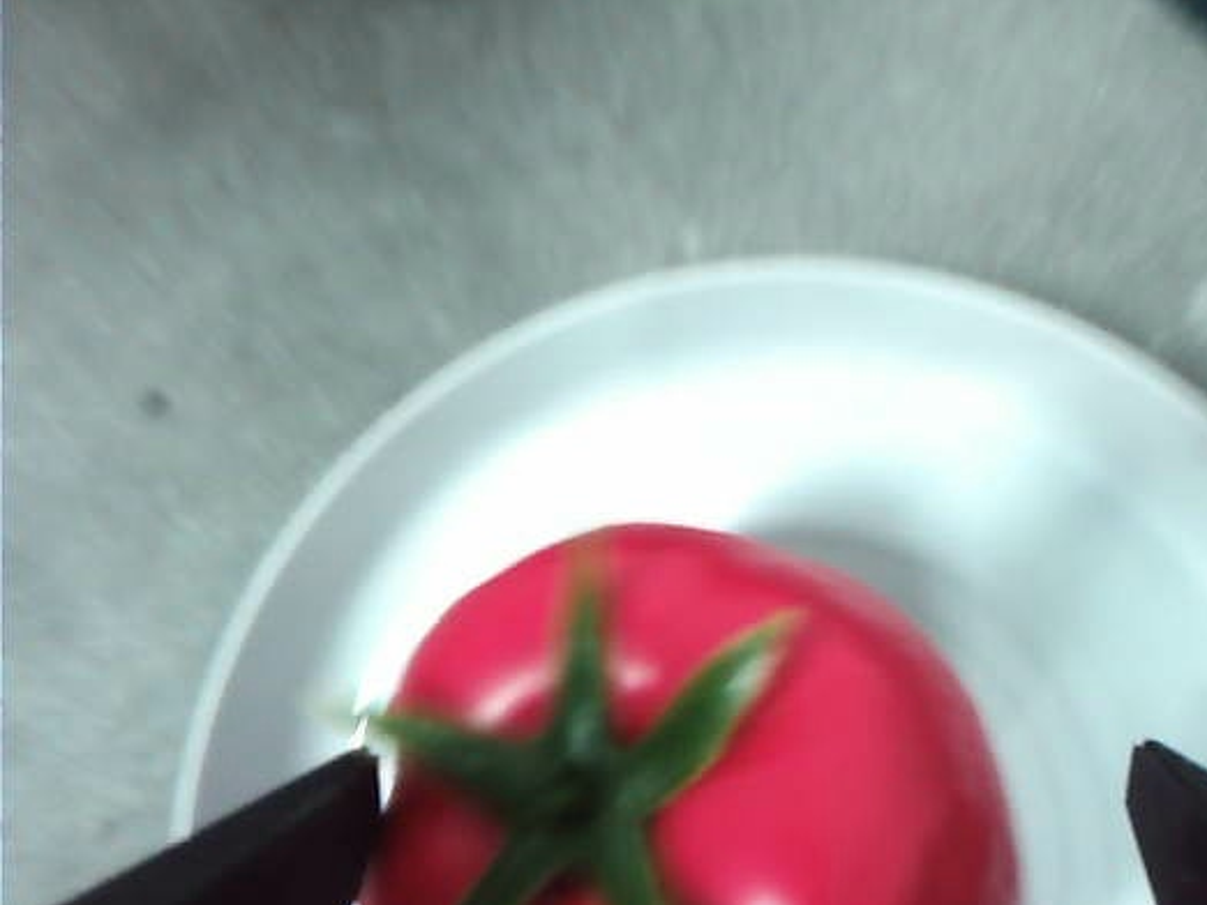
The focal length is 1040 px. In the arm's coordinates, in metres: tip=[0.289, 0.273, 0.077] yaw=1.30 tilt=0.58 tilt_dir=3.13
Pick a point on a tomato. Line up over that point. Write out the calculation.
Tomato: pixel (695, 811)
Where the gripper would land: (765, 778)
Offset right in the image ≈ -0.003 m
Offset up in the image ≈ -0.003 m
Image right, in the arm's axes = (cos(yaw), sin(yaw)) = (cos(1.30), sin(1.30)) = (0.267, 0.964)
Image up, in the arm's axes = (-sin(yaw), cos(yaw)) = (-0.964, 0.267)
Move = offset right * image right + offset up * image up = -0.003 * (0.267, 0.964) + (-0.003) * (-0.964, 0.267) = (0.002, -0.004) m
Target = tip + move = (0.289, 0.273) + (0.002, -0.004) = (0.291, 0.269) m
Distance to move = sqrt(0.002^2 + (-0.004)^2) = 0.004 m
Lined up to begin with (within 0.02 m)? 0.004 < 0.02, so yes
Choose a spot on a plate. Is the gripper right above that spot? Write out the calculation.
Plate: pixel (1155, 509)
Where the gripper would land: (765, 778)
Offset right in the image ≈ 0.055 m
Offset up in the image ≈ 0.040 m
Image right, in the arm's axes = (cos(yaw), sin(yaw)) = (cos(1.30), sin(1.30)) = (0.267, 0.964)
Image up, in the arm's axes = (-sin(yaw), cos(yaw)) = (-0.964, 0.267)
Move = offset right * image right + offset up * image up = 0.055 * (0.267, 0.964) + 0.040 * (-0.964, 0.267) = (-0.024, 0.064) m
Target = tip + move = (0.289, 0.273) + (-0.024, 0.064) = (0.265, 0.337) m
Distance to move = sqrt((-0.024)^2 + 0.064^2) = 0.068 m
Lined up (within 0.02 m)? 0.068 >= 0.02, so no
